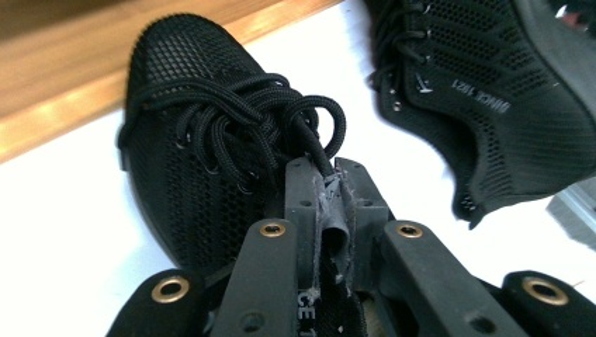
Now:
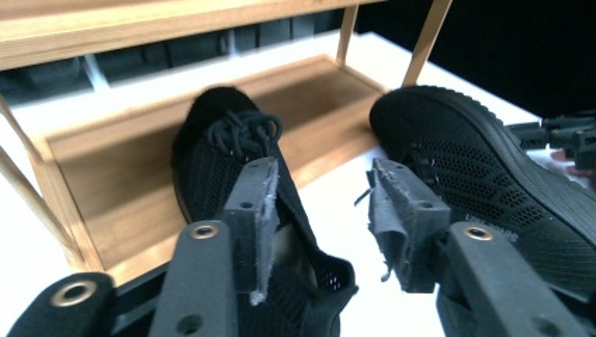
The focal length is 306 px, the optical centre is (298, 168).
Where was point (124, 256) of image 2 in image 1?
[5, 111]
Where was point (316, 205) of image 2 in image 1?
[275, 62]
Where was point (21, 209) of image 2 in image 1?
out of view
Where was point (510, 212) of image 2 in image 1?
[509, 77]
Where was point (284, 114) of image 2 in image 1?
out of view
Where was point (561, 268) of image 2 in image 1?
[546, 143]
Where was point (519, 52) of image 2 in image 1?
out of view
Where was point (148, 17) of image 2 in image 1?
out of view
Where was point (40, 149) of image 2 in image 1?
out of view
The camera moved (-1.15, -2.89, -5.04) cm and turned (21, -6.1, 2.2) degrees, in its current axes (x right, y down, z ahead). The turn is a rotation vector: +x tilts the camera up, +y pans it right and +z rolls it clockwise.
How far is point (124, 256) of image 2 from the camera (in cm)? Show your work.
Match in image 1: (5, 111)
Lens distortion: small
With the camera's turn undone = (5, 111) rotated by (-21, 6.1, -2.2) degrees = (61, 234)
Disparity in x = 61 - 124 = -63 px
Pixels from centre = 61 - 298 = -237 px
Depth = (focal length * move right - pixels from centre * move ahead) / disparity = (306 * (-1.15) - (-237) * (-5.04)) / (-63) = (-351.9 - 1194.48) / (-63) = -1546.38 / (-63) = 24.5 cm
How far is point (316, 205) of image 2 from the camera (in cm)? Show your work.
Match in image 1: (275, 62)
Lens distortion: small
With the camera's turn undone = (275, 62) rotated by (-21, 6.1, -2.2) degrees = (307, 179)
Disparity in y = 179 - 205 = -26 px
Pixels from centre = 179 - 168 = 11 px
Depth = (focal length * move down - pixels from centre * move ahead) / disparity = (306 * (-2.89) - 11 * (-5.04)) / (-26) = (-884.34 - (-55.44)) / (-26) = -828.9 / (-26) = 31.9 cm
